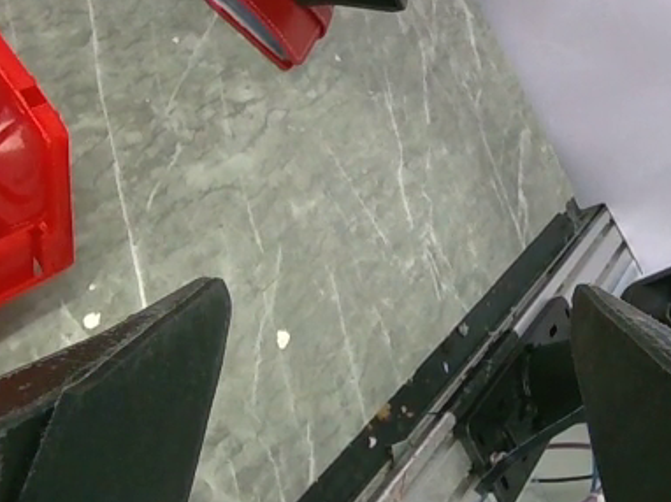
distance from camera to the spot at pixel <90, 78>? Report lengths in centimeters. Number only. Answer: 35.6
So how far away from us is the spot at pixel <389, 255> in this picture? Report lengths in centimeters. Number only. Answer: 47.0
Guess how far the spot at pixel <519, 139> is from the lens. Report lengths in centimeters. Number only. Answer: 64.9
What's the camera's distance to the spot at pixel <197, 192>? Report lengths in centimeters. Number only. Answer: 38.0
